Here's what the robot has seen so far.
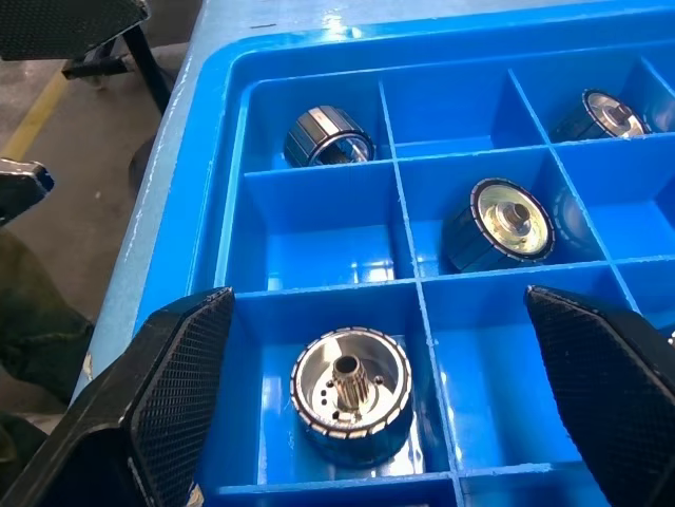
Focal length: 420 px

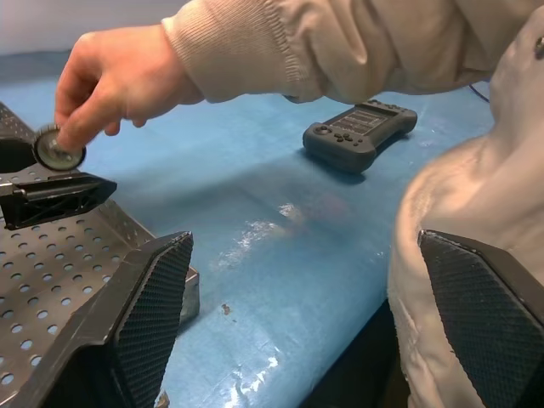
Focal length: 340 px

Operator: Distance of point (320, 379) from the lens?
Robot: approx. 21.2 cm
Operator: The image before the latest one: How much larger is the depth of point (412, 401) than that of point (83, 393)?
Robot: approx. 6.8 cm
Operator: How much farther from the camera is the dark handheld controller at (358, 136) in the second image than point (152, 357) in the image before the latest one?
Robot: 33.1 cm
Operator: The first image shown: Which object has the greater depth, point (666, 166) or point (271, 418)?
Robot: point (666, 166)
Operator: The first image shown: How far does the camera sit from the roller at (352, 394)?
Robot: approx. 11.8 cm
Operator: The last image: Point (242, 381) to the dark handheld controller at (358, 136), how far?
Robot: approx. 29.9 cm
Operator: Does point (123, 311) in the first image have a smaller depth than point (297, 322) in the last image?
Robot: yep
